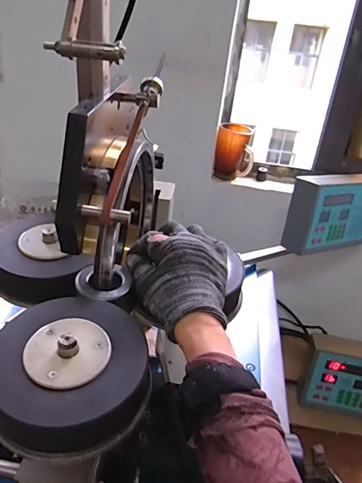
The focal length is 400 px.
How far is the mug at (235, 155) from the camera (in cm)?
95.8
